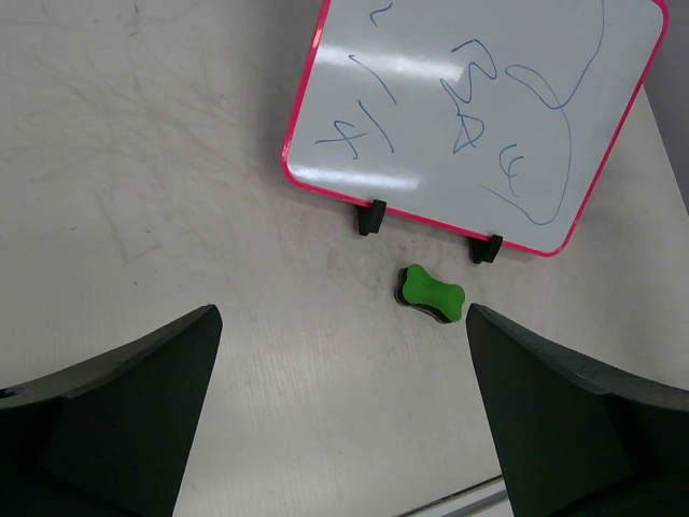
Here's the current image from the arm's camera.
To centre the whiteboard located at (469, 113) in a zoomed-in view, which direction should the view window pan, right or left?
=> Right.
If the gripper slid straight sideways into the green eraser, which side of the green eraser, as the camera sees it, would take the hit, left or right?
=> Left.
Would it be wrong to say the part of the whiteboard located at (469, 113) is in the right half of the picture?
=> No.
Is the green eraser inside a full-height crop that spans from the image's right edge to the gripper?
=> Yes.
